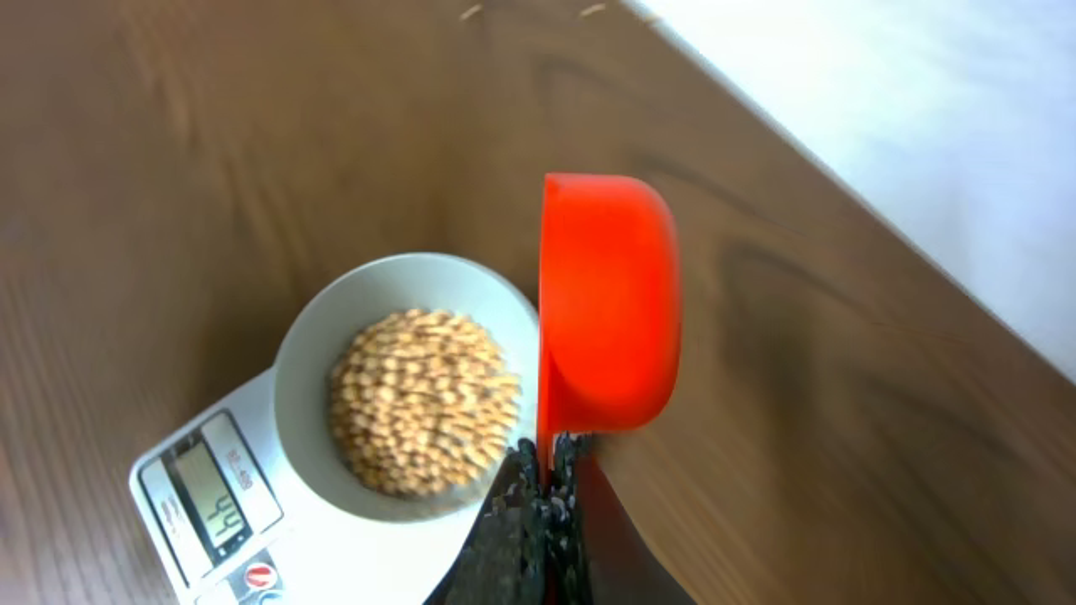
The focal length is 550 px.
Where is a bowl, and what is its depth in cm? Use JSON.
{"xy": [421, 279], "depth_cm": 26.5}
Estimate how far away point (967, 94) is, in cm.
28.4
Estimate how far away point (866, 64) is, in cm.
31.8
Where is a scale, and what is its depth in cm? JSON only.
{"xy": [259, 545], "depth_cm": 26.5}
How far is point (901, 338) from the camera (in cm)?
33.6
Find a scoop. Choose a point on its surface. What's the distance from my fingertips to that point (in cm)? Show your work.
Where the fingertips would meet: pixel (531, 500), depth ≈ 9.5 cm
Scoop: pixel (611, 257), depth ≈ 9.5 cm
Ahead = object depth - fingertip depth = 9.5 - 9.5 = 0.0 cm
Right of the fingertips ≈ 1.4 cm
Down from the fingertips ≈ -4.2 cm
Total distance = √(ahead² + right² + down²) = √(0.0² + 1.4² + (-4.2)²) = 4.4 cm
